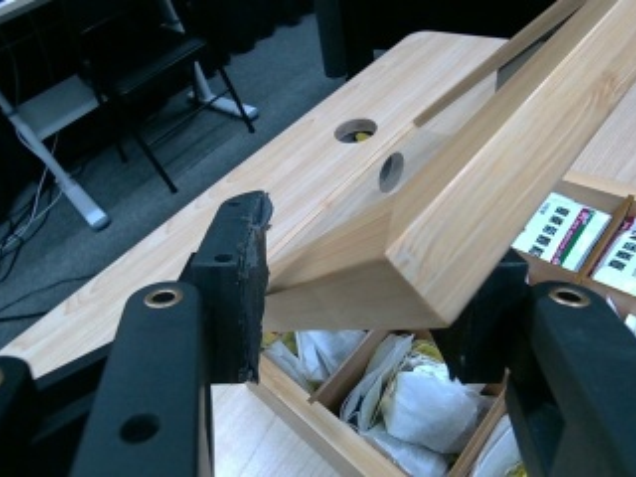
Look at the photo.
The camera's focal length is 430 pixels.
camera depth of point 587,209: 268 mm
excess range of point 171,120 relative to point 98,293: 1691 mm
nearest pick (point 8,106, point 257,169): Point 257,169
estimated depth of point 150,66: 1524 mm
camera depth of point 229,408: 298 mm
